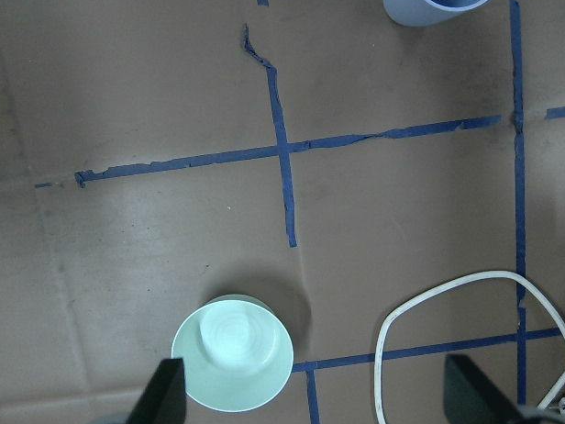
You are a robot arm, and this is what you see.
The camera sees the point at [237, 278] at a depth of 0.444 m.
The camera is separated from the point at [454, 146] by 0.422 m.
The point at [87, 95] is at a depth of 0.404 m.
